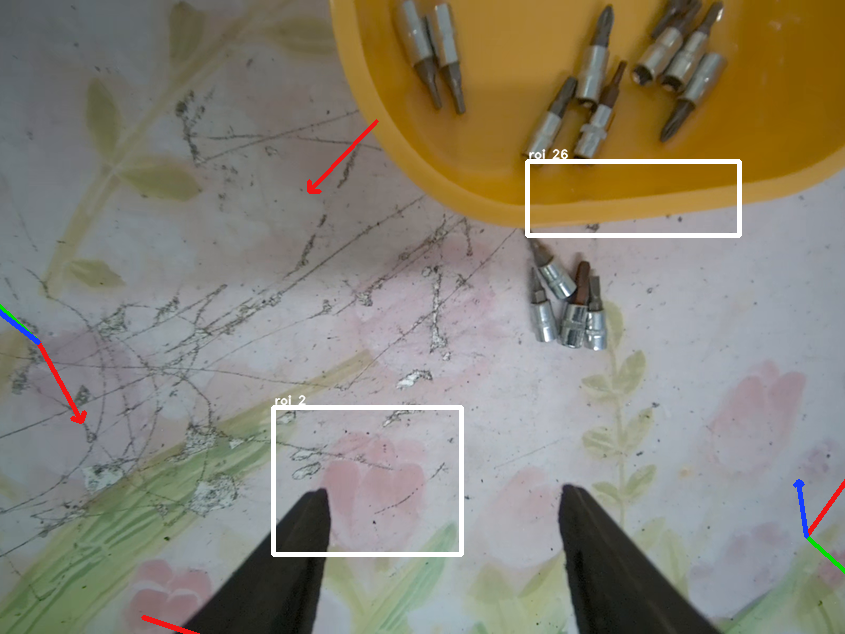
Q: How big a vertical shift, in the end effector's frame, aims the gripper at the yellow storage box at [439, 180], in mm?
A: That's 74 millimetres up, gripper frame.
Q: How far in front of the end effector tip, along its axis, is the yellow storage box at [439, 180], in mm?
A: Looks like 33 millimetres.
